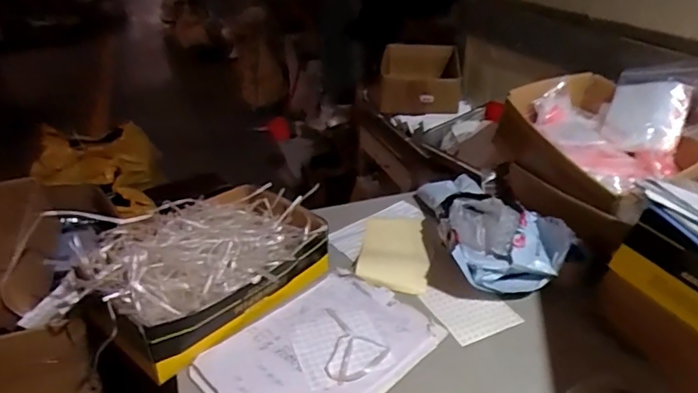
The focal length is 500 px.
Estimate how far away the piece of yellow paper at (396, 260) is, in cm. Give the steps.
Edge pixels: (396, 218), (396, 291)
True size: about 13.8 cm
Size in pixels = 291 - 218 = 73 px
Depth = focal length * true size / size in pixels = 500 * 13.8 / 73 = 94.5 cm
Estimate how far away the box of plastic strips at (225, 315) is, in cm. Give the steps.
Edge pixels: (119, 349), (311, 211)
True size: about 38.3 cm
Size in pixels = sqrt((311 - 119)^2 + (349 - 211)^2) = 236 px
Depth = focal length * true size / size in pixels = 500 * 38.3 / 236 = 81.1 cm
